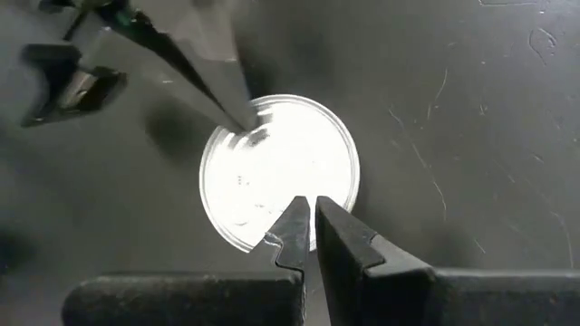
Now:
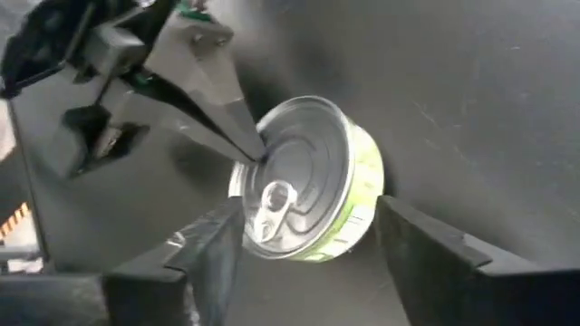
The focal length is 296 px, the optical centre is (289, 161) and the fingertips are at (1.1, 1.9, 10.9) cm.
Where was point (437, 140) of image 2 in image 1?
[402, 142]
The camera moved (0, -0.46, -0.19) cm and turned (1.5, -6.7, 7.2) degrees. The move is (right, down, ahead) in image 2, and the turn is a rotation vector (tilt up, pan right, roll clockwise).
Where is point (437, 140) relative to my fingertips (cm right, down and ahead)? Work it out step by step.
In image 1: (402, 142)
Lens distortion: small
With the camera's turn undone = (402, 142) rotated by (-1.5, 6.7, -7.2) degrees = (440, 132)
Parallax in y = 132 - 140 = -8 px, too small to triangulate
Depth: about 16.4 cm
Right of the camera = (x - centre x) * depth / focal length = (437 - 289) * 16.4 / 296 = 8.2 cm
Down from the camera = (y - centre y) * depth / focal length = (140 - 161) * 16.4 / 296 = -1.2 cm
From the fingertips = (right, down, depth) - fingertips = (8.2, -1.2, 16.4) - (1.1, 1.9, 10.9) = (7.1, -3.1, 5.5) cm
Would the fingertips close on that exact spot? no
